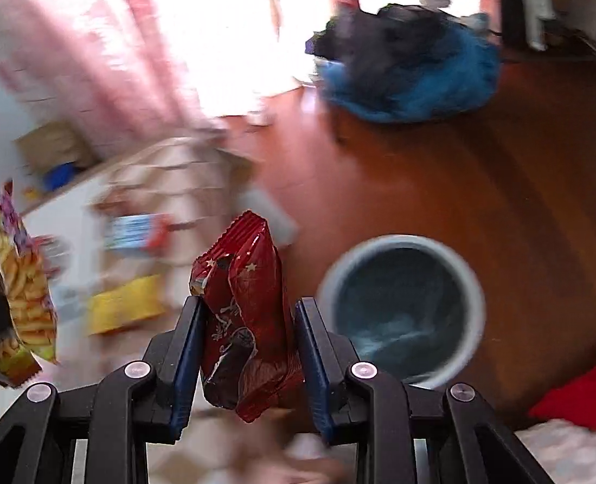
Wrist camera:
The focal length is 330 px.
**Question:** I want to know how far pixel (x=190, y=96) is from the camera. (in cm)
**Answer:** 98.6 centimetres

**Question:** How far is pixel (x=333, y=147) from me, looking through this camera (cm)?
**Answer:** 102.2 centimetres

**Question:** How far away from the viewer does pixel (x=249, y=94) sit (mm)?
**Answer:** 1059 millimetres

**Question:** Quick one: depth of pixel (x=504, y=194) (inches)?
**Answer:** 31.8 inches

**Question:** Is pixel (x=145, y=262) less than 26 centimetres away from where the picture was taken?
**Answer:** nope

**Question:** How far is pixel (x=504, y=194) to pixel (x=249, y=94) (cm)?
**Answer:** 87.3 centimetres

